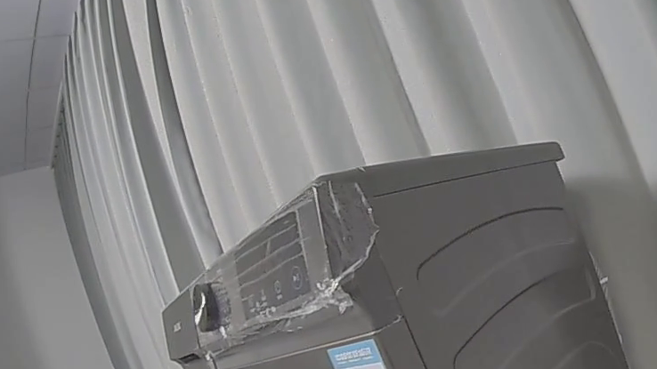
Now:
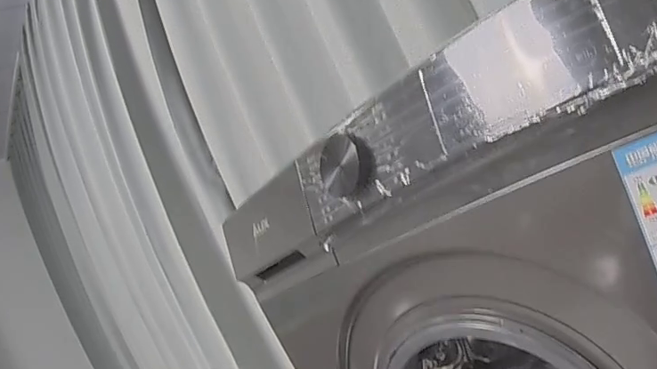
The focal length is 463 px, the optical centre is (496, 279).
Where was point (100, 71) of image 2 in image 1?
[119, 117]
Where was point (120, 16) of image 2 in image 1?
[138, 68]
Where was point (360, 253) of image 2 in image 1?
[227, 368]
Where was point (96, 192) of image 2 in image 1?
[115, 220]
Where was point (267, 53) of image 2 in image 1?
[249, 126]
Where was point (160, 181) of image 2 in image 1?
[163, 225]
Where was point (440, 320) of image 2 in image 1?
out of view
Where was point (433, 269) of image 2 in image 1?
out of view
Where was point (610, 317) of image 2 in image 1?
out of view
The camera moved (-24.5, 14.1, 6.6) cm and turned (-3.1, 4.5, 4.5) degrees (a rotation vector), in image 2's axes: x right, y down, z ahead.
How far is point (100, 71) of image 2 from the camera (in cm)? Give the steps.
Match in image 1: (119, 117)
Lens distortion: too large to triangulate
Estimated depth ≈ 121.3 cm
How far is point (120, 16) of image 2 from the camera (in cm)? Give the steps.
Match in image 1: (138, 68)
Lens distortion: too large to triangulate
Estimated depth ≈ 118.0 cm
